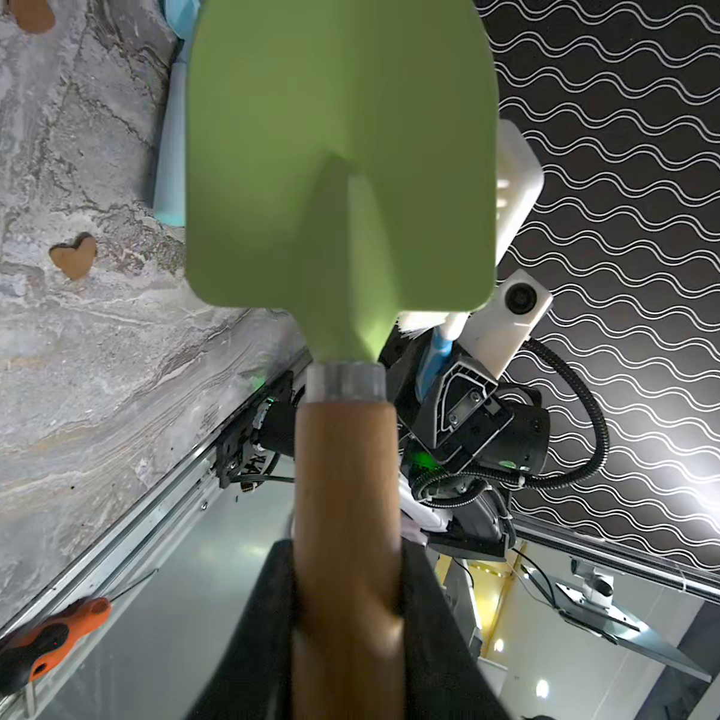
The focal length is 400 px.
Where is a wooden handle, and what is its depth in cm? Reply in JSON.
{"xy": [350, 626], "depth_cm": 6.9}
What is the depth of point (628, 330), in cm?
67.2
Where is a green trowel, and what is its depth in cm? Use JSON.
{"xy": [342, 103], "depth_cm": 9.4}
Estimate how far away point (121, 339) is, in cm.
29.2
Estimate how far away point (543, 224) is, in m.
0.664
